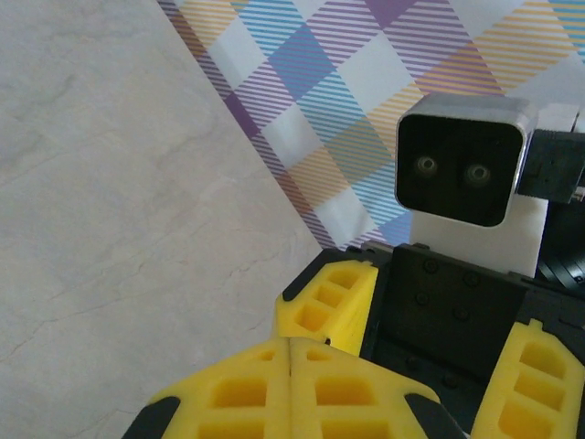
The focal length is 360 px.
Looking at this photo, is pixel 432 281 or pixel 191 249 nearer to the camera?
pixel 432 281

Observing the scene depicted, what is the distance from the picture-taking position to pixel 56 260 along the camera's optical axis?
0.950ft

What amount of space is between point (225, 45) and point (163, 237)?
42.5 centimetres

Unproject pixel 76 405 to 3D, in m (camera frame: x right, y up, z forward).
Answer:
(-0.152, -0.133, 0.256)

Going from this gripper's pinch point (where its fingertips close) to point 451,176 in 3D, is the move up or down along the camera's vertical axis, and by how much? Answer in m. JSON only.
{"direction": "up", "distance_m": 0.052}

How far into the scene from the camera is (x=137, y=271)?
0.340m

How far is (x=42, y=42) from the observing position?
1.232 feet

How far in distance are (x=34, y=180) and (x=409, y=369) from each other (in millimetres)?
325

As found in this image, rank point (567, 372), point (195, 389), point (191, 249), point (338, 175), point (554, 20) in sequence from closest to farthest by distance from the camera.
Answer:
point (195, 389) → point (567, 372) → point (191, 249) → point (554, 20) → point (338, 175)

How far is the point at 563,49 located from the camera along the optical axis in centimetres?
46.2

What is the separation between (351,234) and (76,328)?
0.490 meters

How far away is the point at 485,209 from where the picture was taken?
0.431ft

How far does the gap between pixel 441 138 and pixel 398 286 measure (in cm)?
6.6

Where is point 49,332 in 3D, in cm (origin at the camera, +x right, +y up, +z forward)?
(-17.7, -8.3, 26.4)

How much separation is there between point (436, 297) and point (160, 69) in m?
0.497

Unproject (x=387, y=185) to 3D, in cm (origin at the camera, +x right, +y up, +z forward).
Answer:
(17.1, 6.1, 61.3)

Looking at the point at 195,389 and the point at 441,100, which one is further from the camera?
the point at 441,100

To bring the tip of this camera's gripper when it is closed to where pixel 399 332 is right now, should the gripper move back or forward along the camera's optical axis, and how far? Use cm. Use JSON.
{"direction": "forward", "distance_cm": 6.8}

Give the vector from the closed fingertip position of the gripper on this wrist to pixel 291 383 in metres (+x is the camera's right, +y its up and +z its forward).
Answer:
(0.000, 0.005, -0.026)

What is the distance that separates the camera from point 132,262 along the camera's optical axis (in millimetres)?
339

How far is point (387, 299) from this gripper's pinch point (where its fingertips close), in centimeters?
8.1

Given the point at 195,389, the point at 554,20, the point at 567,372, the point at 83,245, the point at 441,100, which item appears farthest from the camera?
the point at 554,20

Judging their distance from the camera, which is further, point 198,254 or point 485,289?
point 198,254

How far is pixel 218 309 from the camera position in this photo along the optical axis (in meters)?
0.391

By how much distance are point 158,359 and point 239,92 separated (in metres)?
0.501

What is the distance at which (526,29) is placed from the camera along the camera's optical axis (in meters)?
0.469

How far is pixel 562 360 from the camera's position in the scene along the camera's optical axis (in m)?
0.102
